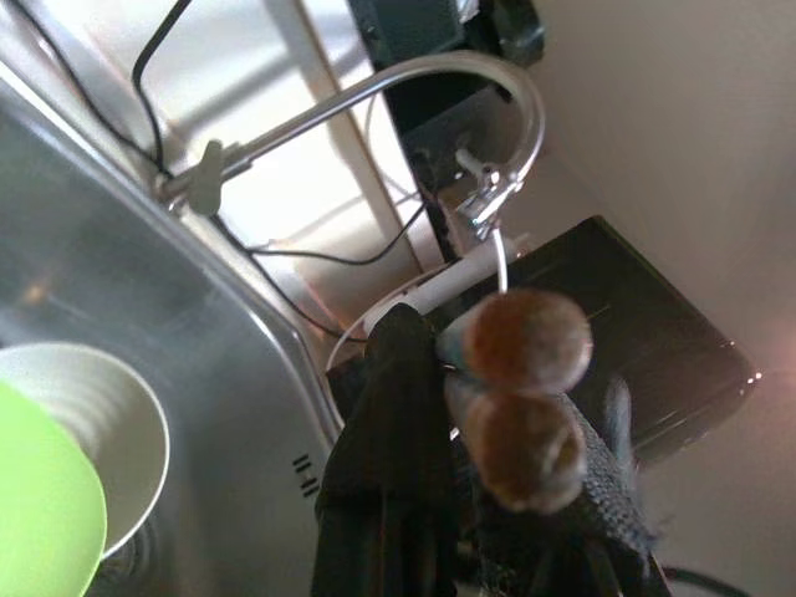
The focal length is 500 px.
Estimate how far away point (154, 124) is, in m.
0.432
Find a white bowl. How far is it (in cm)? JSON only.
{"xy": [112, 435], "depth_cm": 41.0}
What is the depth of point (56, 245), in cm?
40.3
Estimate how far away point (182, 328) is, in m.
0.533
